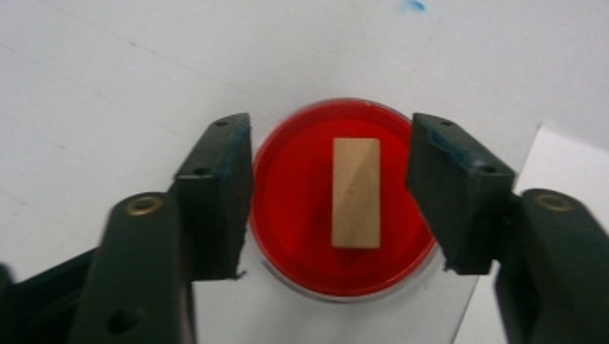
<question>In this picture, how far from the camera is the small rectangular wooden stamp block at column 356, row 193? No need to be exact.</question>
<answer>12 centimeters</answer>
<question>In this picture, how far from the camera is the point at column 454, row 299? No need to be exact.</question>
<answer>14 centimeters</answer>
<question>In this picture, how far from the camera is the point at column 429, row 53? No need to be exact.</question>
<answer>16 centimeters</answer>
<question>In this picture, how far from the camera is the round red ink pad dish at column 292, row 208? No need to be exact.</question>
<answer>14 centimeters</answer>
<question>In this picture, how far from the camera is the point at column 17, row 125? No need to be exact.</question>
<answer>18 centimeters</answer>
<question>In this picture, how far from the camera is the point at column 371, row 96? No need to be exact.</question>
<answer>16 centimeters</answer>
